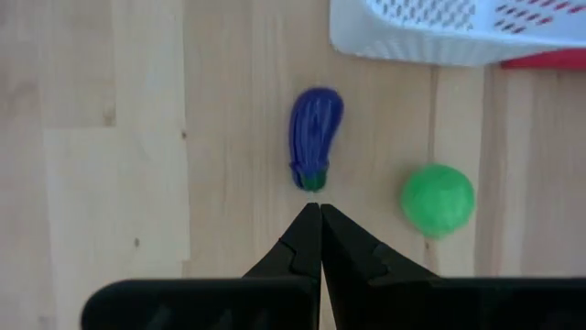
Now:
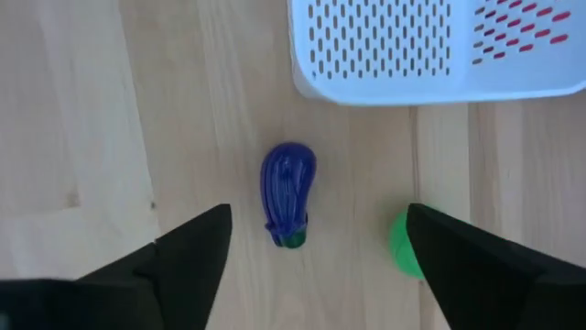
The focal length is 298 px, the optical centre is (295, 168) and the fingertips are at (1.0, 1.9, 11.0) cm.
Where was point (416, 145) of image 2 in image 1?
[434, 111]
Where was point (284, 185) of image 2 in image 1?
[312, 126]
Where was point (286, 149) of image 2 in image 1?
[317, 92]
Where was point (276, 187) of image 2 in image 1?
[305, 126]
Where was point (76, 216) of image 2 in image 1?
[109, 136]
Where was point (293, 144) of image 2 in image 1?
[324, 89]
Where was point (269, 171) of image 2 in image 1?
[300, 111]
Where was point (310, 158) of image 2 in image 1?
[339, 103]
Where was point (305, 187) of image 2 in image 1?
[331, 130]
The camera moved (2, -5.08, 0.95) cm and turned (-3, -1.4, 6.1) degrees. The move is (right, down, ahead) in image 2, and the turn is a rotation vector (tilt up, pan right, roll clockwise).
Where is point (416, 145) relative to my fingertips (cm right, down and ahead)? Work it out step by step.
Match in image 1: (434, 111)
Lens distortion: small
Corrected for the turn = (434, 111) rotated by (3, 1.4, -6.1) degrees = (437, 79)
Shift in y = 79 - 145 = -66 px
Pixels from centre = 79 - 168 = -89 px
Depth = (focal length * move down - pixels from centre * move ahead) / shift = (298 * (-5.08) - (-89) * 0.95) / (-66) = (-1513.84 - (-84.55)) / (-66) = -1429.29 / (-66) = 21.7 cm
Right of the camera = (x - centre x) * depth / focal length = (416 - 295) * 21.7 / 298 = 8.8 cm
Down from the camera = (y - centre y) * depth / focal length = (145 - 168) * 21.7 / 298 = -1.7 cm
Offset = (right, down, depth) - fingertips = (8.8, -1.7, 21.7) - (1.0, 1.9, 11.0) = (7.8, -3.6, 10.7) cm
Between the fingers? no
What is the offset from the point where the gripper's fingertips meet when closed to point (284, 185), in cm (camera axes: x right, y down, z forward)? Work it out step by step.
Match in image 1: (312, 126)
Lens distortion: small
Corrected for the turn = (312, 126) rotated by (3, 1.4, -6.1) degrees = (314, 108)
Shift in y = 108 - 185 = -77 px
Pixels from centre = 108 - 168 = -60 px
Depth = (focal length * move down - pixels from centre * move ahead) / shift = (298 * (-5.08) - (-60) * 0.95) / (-77) = (-1513.84 - (-57)) / (-77) = -1456.84 / (-77) = 18.9 cm
Right of the camera = (x - centre x) * depth / focal length = (284 - 295) * 18.9 / 298 = -0.7 cm
Down from the camera = (y - centre y) * depth / focal length = (185 - 168) * 18.9 / 298 = 1.1 cm
Offset = (right, down, depth) - fingertips = (-0.7, 1.1, 18.9) - (1.0, 1.9, 11.0) = (-1.7, -0.8, 7.9) cm
Between the fingers? no
